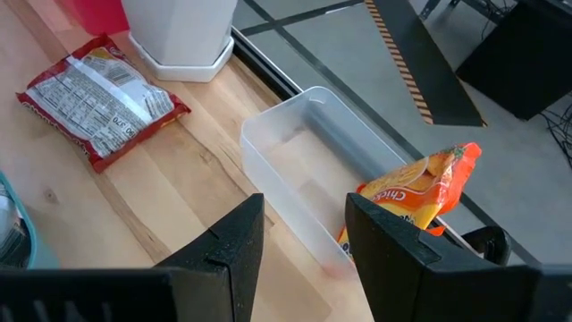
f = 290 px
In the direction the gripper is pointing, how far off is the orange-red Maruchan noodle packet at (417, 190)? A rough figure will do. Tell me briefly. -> The orange-red Maruchan noodle packet at (417, 190) is 126 mm ahead.
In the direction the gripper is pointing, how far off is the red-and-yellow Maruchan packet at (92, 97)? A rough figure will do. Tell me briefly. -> The red-and-yellow Maruchan packet at (92, 97) is 196 mm ahead.
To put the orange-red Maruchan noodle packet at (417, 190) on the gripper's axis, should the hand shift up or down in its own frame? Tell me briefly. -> You'd move down.
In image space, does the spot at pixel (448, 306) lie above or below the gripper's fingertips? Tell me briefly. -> The spot at pixel (448, 306) appears below the gripper's fingertips in the shot.
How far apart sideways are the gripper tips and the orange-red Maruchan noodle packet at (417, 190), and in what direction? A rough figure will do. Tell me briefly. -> Probably 102 mm to the right.
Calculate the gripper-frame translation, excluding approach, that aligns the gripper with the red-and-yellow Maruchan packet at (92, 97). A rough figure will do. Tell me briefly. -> 203 mm to the left and 12 mm up, roughly.
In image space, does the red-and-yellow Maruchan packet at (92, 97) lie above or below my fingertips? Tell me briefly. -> In the image, the red-and-yellow Maruchan packet at (92, 97) is above the fingertips.
